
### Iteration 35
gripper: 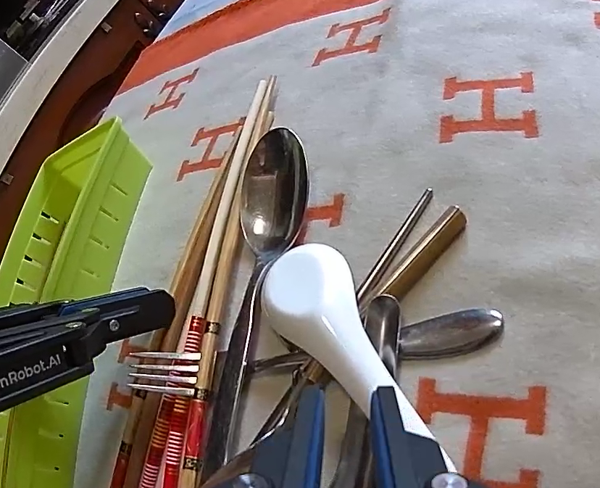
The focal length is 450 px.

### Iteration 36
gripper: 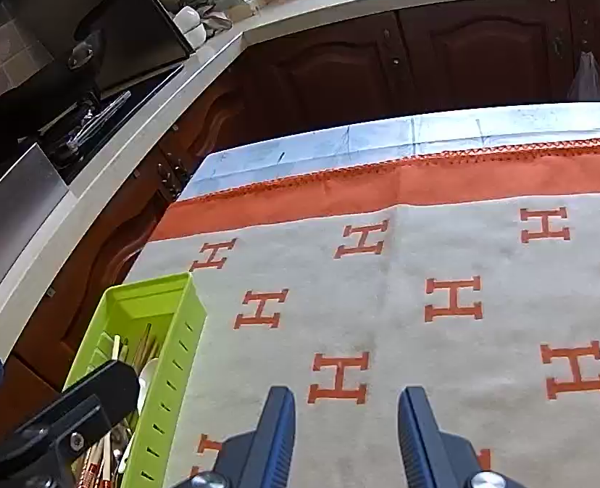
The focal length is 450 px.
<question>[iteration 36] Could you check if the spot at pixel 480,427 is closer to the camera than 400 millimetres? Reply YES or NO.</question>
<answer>YES</answer>
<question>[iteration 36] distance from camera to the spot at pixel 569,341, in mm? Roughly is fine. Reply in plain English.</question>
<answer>From where the picture was taken, the spot at pixel 569,341 is about 269 millimetres away.</answer>
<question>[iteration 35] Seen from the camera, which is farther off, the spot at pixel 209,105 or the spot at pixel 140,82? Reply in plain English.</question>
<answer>Of the two, the spot at pixel 209,105 and the spot at pixel 140,82, the farther is the spot at pixel 140,82.</answer>
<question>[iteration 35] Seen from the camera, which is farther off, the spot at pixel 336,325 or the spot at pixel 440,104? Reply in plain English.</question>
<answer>Looking at the spot at pixel 336,325 and the spot at pixel 440,104, the one further back is the spot at pixel 440,104.</answer>
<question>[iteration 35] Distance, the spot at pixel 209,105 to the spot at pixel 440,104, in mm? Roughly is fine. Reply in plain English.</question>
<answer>The spot at pixel 209,105 and the spot at pixel 440,104 are 178 millimetres apart.</answer>
